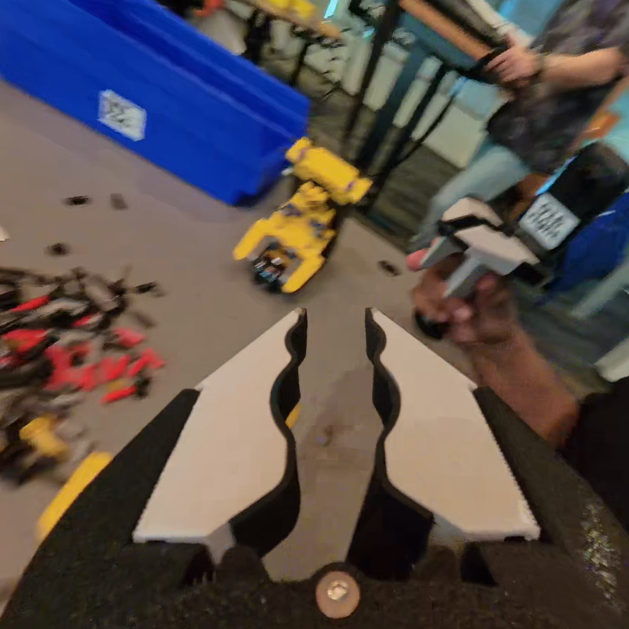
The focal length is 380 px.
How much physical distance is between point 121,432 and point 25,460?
0.136 feet

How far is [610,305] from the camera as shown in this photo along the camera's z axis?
13.023 feet

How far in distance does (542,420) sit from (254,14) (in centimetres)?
437.1

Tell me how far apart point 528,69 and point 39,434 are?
64.13 inches

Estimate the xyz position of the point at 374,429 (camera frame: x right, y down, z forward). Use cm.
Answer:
(4.9, 9.3, 29.2)

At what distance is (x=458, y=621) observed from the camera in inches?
1.74

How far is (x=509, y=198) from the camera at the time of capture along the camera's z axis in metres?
2.31

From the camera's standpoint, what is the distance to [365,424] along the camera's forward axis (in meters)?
0.29

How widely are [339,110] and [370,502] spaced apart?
553.8 cm

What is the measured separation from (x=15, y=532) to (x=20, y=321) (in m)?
0.12

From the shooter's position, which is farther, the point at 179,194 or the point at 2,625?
the point at 179,194

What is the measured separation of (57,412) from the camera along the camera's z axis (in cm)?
20.4

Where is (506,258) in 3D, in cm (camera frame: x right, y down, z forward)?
(12.9, -3.6, 25.0)

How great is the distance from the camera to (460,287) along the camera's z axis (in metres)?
0.28

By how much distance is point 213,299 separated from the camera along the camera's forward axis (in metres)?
0.33

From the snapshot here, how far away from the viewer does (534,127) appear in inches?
61.46

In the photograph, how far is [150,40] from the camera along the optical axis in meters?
0.57

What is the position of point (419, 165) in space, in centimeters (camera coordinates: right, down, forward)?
(139.5, -189.4, 509.2)

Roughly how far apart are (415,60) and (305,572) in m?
1.70
